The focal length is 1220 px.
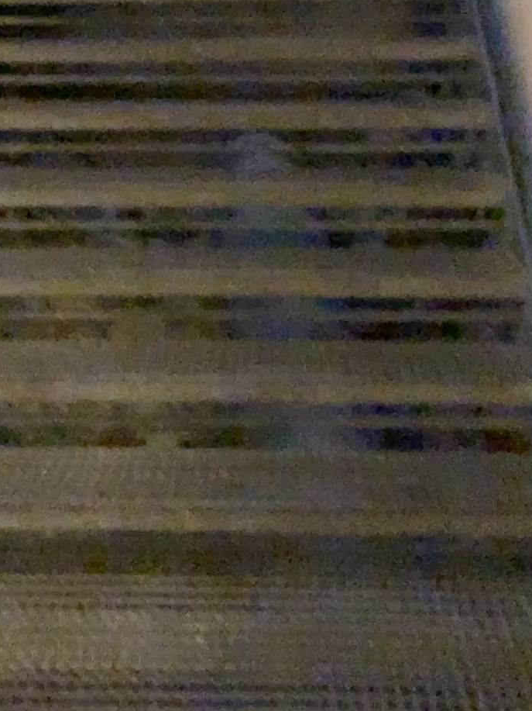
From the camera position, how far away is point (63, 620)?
2.38 meters

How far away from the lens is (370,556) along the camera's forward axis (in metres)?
2.59

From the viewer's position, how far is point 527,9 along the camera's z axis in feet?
11.3

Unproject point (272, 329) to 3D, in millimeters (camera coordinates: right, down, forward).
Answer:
(16, -71, 3309)

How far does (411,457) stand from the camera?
270 centimetres

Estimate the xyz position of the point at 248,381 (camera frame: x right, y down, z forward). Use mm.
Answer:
(-39, 58, 2746)

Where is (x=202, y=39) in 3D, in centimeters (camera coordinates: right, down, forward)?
(-19, -95, 362)

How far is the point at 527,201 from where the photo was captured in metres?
3.41

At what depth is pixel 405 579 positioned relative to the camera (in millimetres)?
2512

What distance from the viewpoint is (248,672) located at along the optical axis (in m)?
2.21

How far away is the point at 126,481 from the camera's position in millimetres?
2619

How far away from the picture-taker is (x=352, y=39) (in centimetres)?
363
